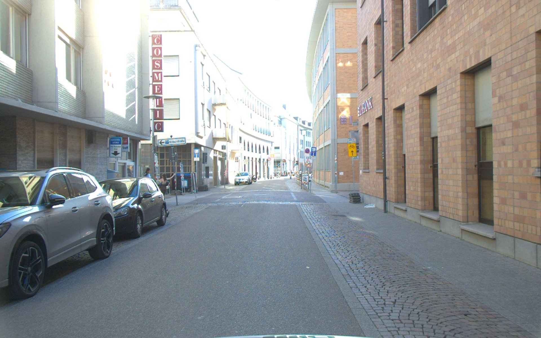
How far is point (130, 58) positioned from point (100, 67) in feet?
14.7

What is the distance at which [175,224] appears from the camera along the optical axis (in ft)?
45.3

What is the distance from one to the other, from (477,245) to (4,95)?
432 inches

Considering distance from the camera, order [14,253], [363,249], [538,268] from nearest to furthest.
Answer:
[14,253], [538,268], [363,249]

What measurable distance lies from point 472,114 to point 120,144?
41.5 feet

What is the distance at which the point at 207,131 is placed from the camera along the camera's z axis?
131 feet

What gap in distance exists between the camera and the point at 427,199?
1303 centimetres

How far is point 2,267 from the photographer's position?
5.31 meters

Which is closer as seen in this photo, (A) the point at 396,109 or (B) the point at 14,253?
(B) the point at 14,253

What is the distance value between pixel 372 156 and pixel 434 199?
695cm

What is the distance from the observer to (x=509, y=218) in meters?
8.05

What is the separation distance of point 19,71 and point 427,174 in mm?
11388

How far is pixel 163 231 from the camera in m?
12.3

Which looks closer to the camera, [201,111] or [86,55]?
[86,55]

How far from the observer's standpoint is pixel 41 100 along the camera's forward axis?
1280 cm

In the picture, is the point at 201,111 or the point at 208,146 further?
the point at 208,146

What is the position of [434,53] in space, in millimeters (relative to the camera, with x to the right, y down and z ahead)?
(4135, -2784, 11784)

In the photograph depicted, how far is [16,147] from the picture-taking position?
40.5 ft

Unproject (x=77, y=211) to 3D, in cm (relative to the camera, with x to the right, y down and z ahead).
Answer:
(-317, 69, 728)

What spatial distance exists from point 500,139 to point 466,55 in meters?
2.32

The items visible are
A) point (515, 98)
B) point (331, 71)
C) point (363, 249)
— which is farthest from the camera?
point (331, 71)

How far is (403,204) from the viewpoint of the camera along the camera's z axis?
15.3 m

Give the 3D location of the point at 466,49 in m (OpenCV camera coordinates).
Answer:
(4.11, -2.38, 9.75)
